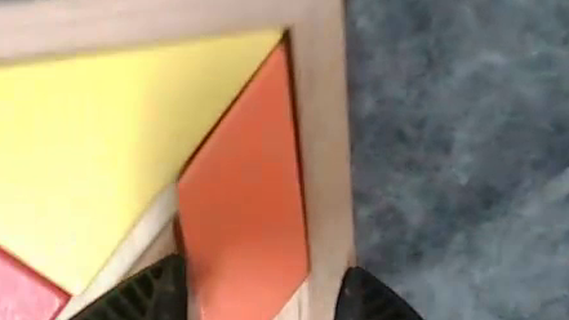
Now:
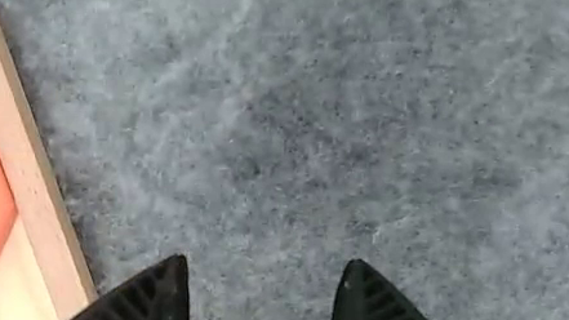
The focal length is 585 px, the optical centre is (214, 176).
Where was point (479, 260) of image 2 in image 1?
out of view
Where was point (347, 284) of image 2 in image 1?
on the gripper
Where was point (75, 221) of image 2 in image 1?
hidden
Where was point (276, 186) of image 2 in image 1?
out of view
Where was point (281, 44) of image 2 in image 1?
out of view
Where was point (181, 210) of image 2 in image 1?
out of view
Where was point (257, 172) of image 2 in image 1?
out of view
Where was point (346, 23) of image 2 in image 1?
out of view
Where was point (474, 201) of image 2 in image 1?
out of view
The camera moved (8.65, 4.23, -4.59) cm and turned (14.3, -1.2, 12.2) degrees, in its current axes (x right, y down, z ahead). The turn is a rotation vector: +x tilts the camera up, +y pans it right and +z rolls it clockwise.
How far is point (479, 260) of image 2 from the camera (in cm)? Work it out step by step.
In image 1: out of view, so can't triangulate
Depth by eye ≈ 17.0 cm
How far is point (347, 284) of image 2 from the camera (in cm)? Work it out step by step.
In image 1: it moves with the camera, so can't triangulate
Depth by eye ≈ 12.0 cm
